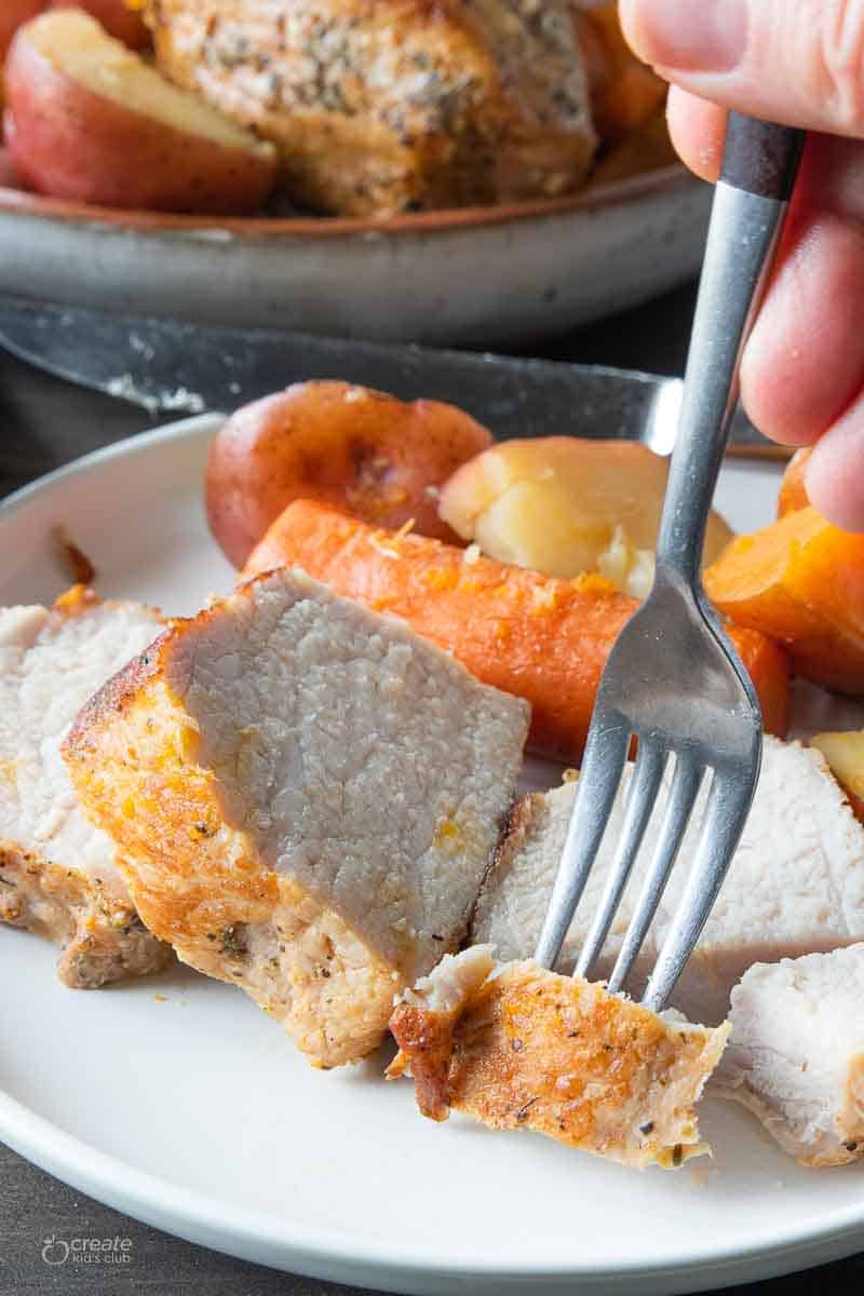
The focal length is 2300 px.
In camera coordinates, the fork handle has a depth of 314 millimeters.
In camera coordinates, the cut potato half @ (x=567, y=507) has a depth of 390 millimeters.
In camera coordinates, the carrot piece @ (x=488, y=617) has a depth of 375 millimeters.
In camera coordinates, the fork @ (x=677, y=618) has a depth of 331 millimeters.
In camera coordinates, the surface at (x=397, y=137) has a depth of 520 millimeters.
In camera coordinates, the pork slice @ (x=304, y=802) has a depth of 320 millimeters.
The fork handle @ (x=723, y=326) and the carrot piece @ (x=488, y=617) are 78 millimeters apart.
